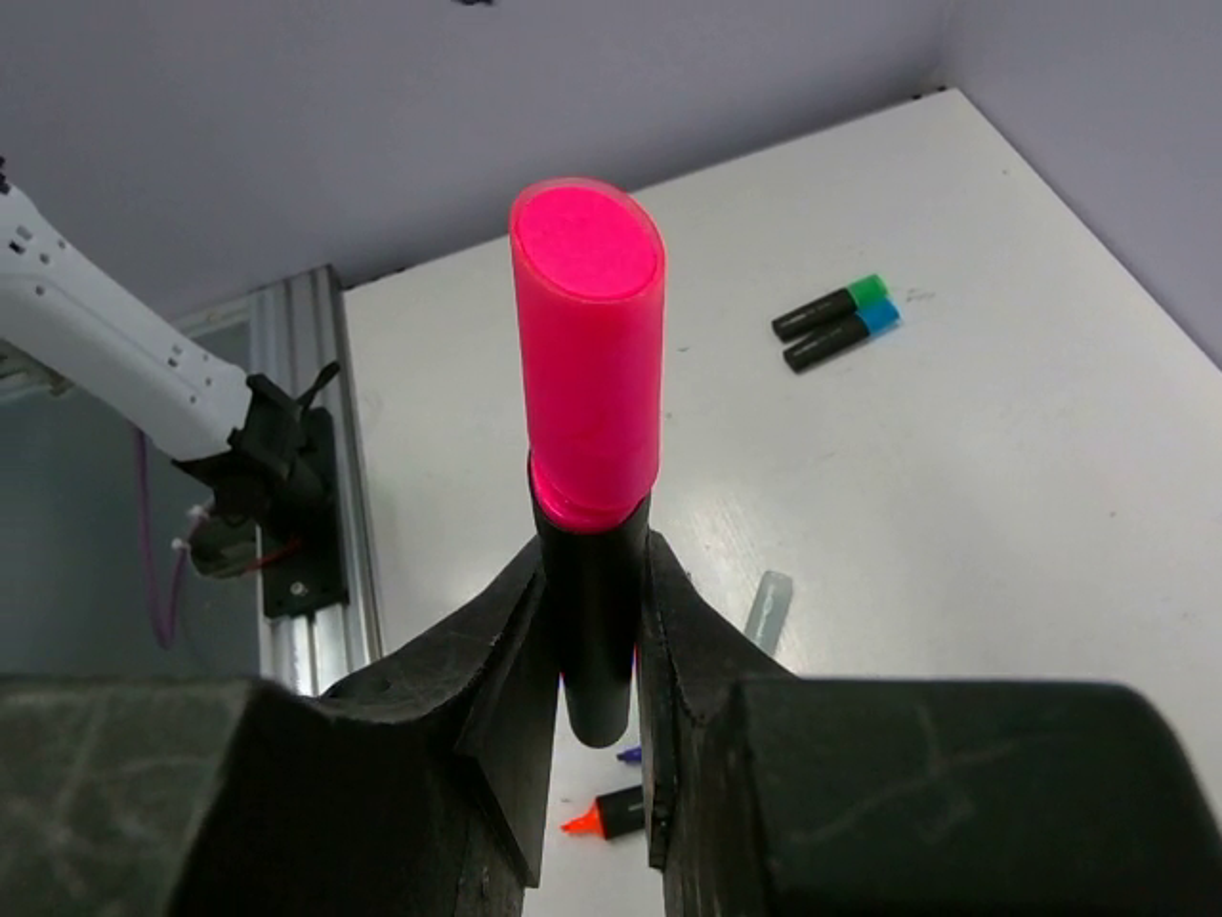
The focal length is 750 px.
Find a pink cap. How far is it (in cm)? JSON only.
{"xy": [587, 249], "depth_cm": 7.6}
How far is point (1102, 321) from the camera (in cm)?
63.0
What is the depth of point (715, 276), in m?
0.727
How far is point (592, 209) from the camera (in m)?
0.078
